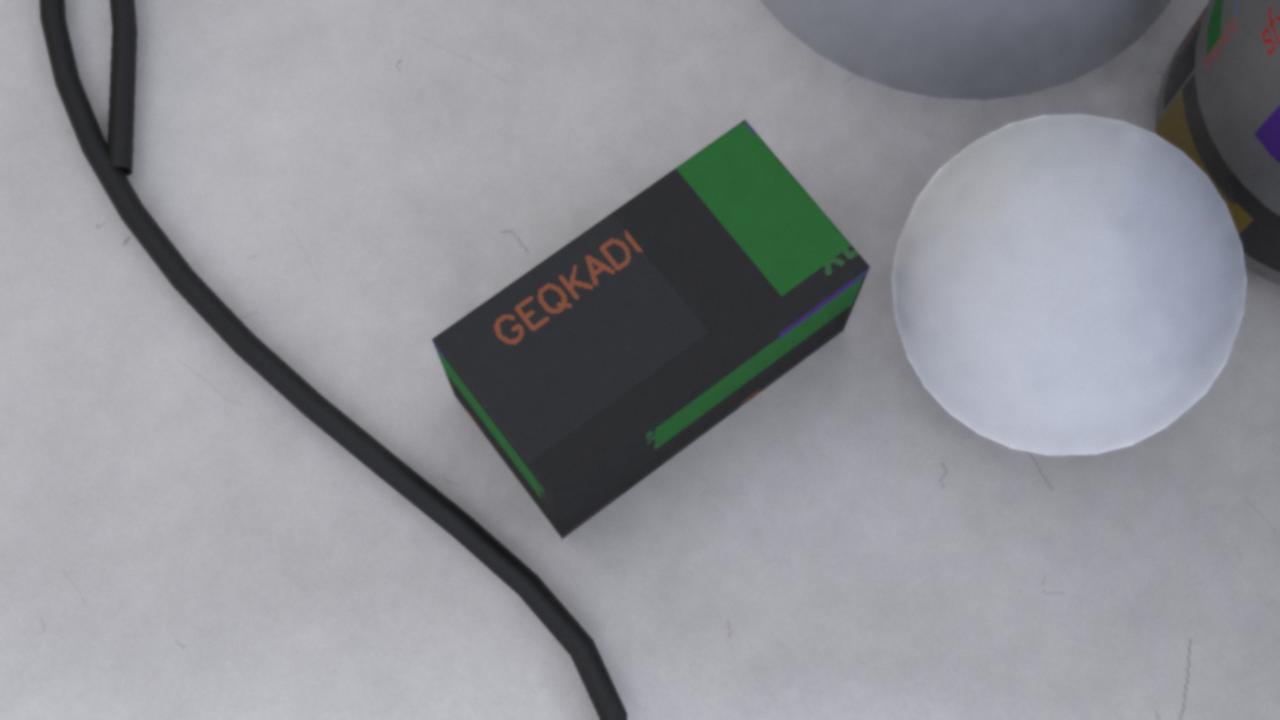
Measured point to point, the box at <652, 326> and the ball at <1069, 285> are 7.6 cm apart.
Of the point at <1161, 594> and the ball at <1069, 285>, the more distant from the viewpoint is the point at <1161, 594>.
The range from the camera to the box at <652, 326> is 30.1 cm.
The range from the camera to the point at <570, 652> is 32.0 cm.
